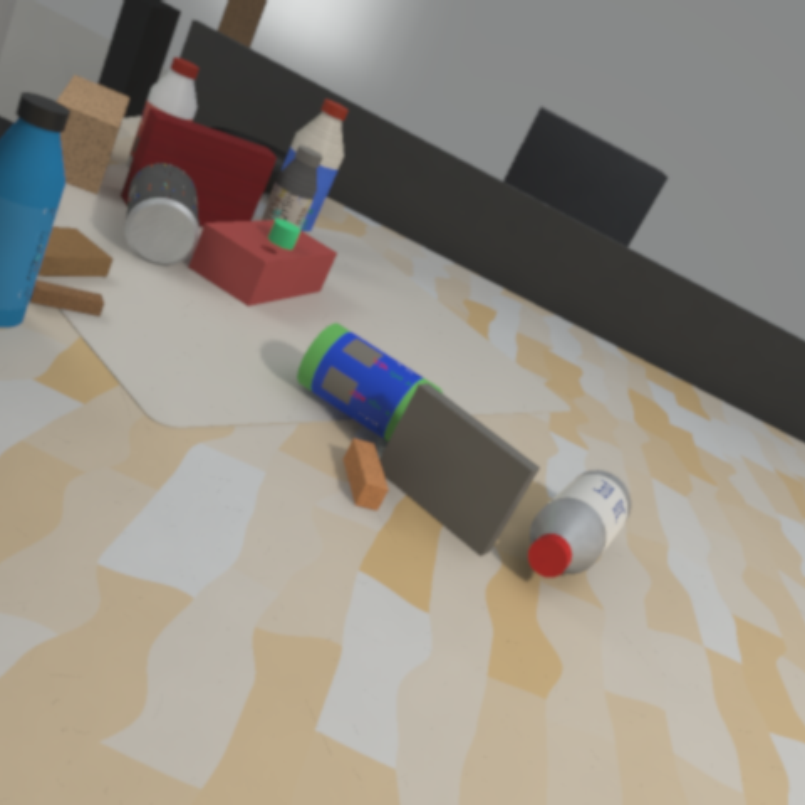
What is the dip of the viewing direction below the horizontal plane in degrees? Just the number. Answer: 23
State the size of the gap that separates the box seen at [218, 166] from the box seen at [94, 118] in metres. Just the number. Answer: 0.02
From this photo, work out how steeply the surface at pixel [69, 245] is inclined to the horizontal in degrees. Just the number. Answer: 0
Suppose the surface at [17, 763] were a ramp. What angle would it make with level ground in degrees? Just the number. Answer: 0
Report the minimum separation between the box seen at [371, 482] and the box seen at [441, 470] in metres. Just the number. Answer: 0.01
